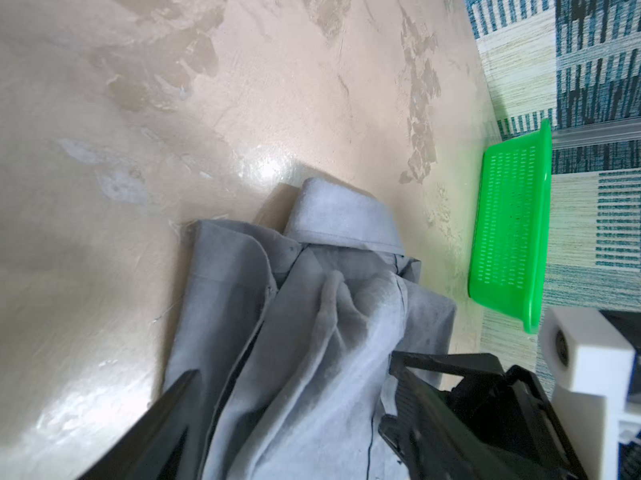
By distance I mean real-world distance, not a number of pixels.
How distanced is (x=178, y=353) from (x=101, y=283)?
45 millimetres

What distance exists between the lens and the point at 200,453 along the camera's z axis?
0.119 metres

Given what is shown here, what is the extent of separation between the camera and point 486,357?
0.703 ft

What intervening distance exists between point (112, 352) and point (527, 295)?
1.831 ft

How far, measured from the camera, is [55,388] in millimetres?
95

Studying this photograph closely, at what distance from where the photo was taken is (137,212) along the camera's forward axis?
111 millimetres

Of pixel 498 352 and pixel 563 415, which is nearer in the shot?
pixel 563 415

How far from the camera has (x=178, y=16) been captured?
0.387ft

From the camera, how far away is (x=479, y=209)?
0.567 m

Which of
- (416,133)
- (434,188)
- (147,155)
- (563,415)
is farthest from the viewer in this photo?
(434,188)

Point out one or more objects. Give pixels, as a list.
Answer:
- green mesh basket (512, 232)

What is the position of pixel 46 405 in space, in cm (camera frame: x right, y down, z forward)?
(-10.2, 5.8, 9.3)

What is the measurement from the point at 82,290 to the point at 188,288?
0.132 ft

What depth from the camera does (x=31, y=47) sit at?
83mm

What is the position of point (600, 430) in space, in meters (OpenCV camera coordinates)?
(0.136, 0.087, 0.147)

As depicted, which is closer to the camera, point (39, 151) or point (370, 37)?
point (39, 151)

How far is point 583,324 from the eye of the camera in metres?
0.146

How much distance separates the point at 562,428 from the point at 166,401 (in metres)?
0.226
